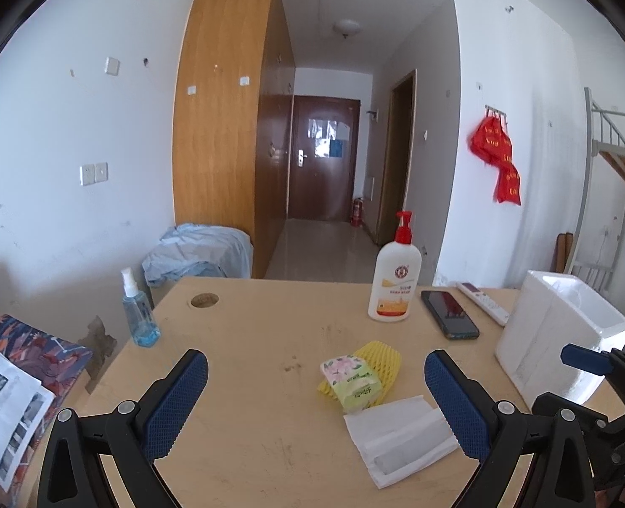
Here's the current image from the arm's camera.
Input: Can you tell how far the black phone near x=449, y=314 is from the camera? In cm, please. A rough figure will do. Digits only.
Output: 45
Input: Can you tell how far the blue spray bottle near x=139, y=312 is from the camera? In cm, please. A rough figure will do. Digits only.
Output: 32
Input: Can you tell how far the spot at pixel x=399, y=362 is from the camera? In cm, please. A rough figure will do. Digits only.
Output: 32
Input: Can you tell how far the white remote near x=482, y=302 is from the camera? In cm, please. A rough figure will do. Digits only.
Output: 49
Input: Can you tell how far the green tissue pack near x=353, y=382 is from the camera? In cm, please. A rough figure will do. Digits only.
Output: 27
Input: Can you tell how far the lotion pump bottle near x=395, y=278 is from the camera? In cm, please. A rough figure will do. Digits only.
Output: 41
